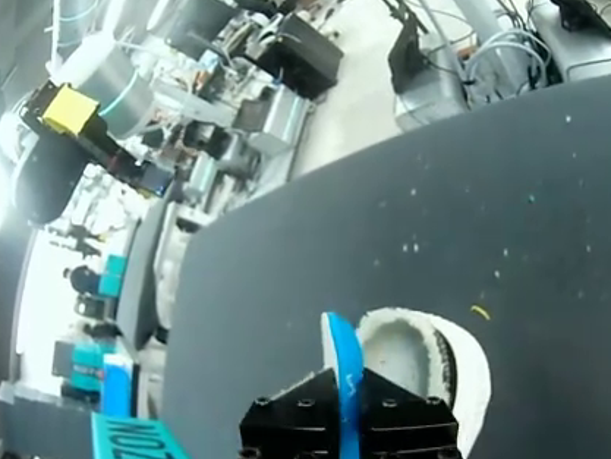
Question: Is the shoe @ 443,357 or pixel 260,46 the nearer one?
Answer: The shoe @ 443,357 is closer to the camera.

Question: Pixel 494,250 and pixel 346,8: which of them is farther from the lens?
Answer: Pixel 346,8 is further.

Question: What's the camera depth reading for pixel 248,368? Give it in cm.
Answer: About 30.9 cm.

